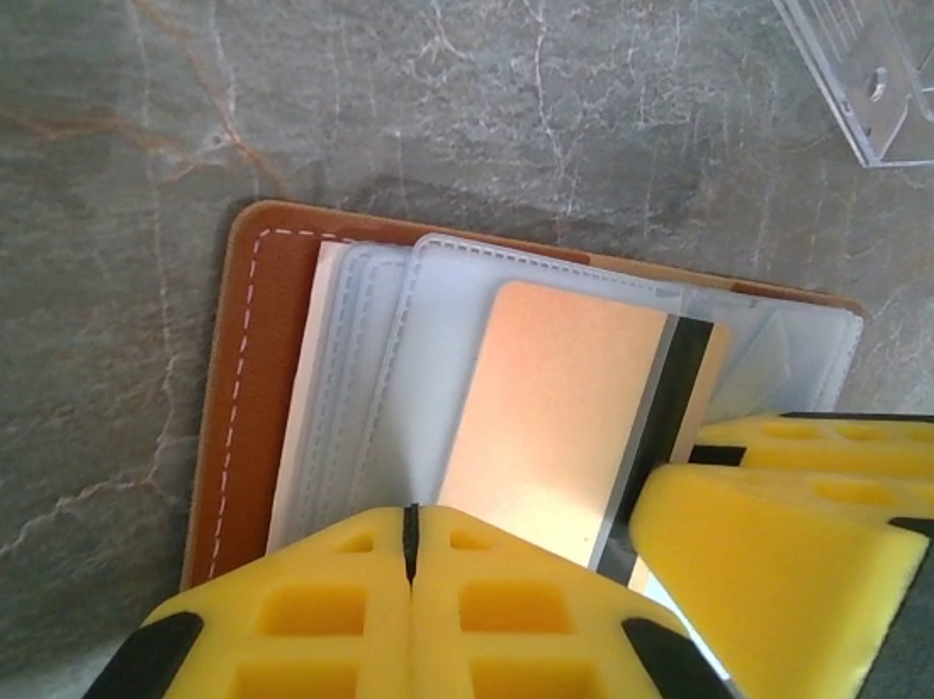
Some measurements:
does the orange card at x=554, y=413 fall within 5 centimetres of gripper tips yes
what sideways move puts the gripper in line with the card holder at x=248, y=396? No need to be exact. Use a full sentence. I need to move sideways to line up with the card holder at x=248, y=396, and the move is 2 centimetres to the left.
